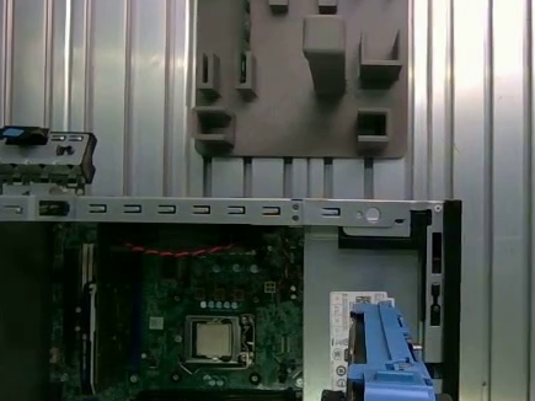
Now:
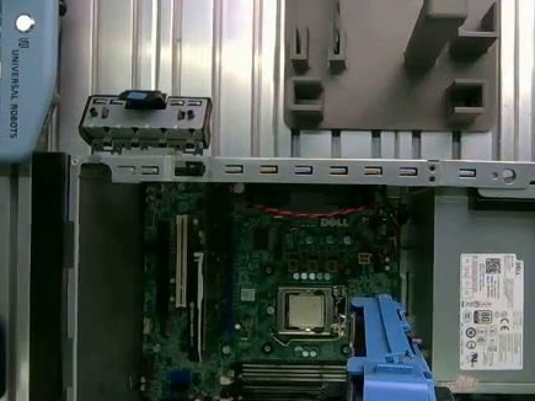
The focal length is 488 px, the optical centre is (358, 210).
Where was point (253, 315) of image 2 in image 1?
[162, 343]
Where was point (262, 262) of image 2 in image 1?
[170, 291]
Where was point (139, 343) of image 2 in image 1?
[46, 372]
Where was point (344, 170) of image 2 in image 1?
[207, 209]
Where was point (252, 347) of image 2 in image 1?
[161, 375]
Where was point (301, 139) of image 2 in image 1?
[213, 166]
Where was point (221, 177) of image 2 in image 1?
[85, 217]
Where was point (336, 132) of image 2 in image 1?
[247, 159]
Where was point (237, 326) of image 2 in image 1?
[144, 355]
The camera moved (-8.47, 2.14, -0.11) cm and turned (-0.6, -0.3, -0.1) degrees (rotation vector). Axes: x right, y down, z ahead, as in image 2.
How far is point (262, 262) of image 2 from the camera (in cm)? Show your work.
In image 1: (170, 291)
Lens distortion: small
Corrected for the turn = (170, 291) rotated by (0.6, 0.3, 0.1) degrees = (173, 285)
Parallax in x = 173 - 262 = -89 px
Pixels from centre = 173 - 358 = -185 px
Depth = (focal length · move right - pixels from centre · move ahead) / parallax = (488 · (-8.47) - (-185) · (-0.11)) / (-89) = (-4133.36 - 20.35) / (-89) = -4153.71 / (-89) = 46.7 cm
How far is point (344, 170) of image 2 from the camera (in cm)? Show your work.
In image 1: (207, 209)
Lens distortion: small
Corrected for the turn = (207, 209) rotated by (0.6, 0.3, 0.1) degrees = (210, 204)
Parallax in x = 210 - 344 = -134 px
Pixels from centre = 210 - 358 = -148 px
Depth = (focal length · move right - pixels from centre · move ahead) / parallax = (488 · (-8.47) - (-148) · (-0.11)) / (-134) = (-4133.36 - 16.28) / (-134) = -4149.64 / (-134) = 31.0 cm
